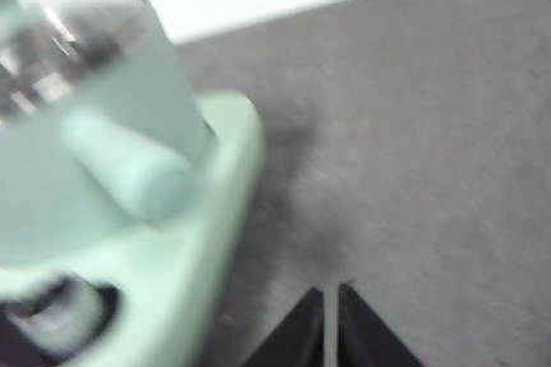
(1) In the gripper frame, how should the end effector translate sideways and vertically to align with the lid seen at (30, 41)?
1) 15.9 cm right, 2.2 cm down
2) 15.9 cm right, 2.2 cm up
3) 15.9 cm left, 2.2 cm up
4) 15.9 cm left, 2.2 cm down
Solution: 3) 15.9 cm left, 2.2 cm up
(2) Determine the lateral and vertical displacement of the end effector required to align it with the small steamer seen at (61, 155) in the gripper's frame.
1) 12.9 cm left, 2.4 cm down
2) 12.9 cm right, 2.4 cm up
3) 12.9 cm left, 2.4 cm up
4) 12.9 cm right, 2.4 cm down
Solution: 1) 12.9 cm left, 2.4 cm down
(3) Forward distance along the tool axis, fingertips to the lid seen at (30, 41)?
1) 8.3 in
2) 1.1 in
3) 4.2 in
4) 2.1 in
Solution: 1) 8.3 in
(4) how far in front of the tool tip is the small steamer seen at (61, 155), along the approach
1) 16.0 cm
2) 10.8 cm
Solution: 1) 16.0 cm
